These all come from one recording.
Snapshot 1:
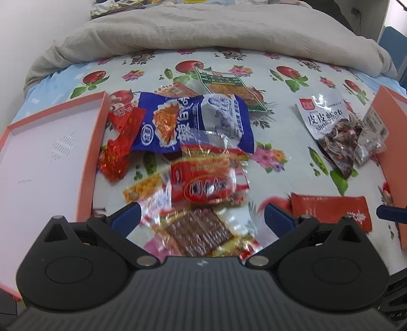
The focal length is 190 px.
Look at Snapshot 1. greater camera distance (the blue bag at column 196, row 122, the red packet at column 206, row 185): The blue bag.
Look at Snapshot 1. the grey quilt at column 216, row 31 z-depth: 0.44 m.
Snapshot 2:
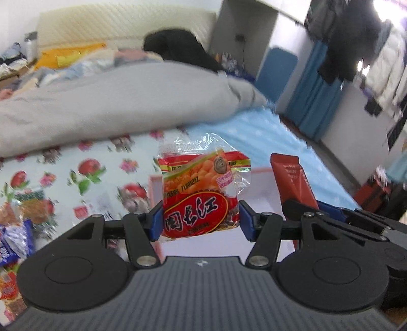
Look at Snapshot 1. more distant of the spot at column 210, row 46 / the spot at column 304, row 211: The spot at column 210, row 46.
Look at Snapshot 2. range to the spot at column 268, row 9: 1.39 m.
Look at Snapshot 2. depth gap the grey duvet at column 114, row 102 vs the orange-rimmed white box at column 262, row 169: 0.14 m.
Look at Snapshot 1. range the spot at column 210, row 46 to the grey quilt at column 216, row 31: 0.05 m.
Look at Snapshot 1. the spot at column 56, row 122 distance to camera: 0.30 m.
